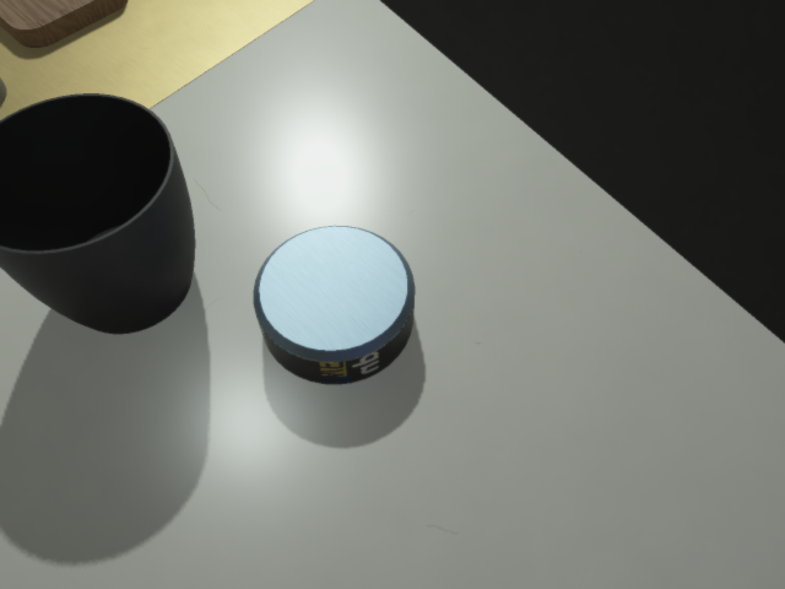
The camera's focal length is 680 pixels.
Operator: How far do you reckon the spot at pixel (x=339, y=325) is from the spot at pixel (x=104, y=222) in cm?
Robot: 16.8
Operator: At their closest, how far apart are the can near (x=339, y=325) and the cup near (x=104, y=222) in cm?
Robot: 3.7
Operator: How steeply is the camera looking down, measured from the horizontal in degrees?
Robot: 57
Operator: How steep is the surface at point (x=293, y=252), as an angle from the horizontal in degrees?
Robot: 0
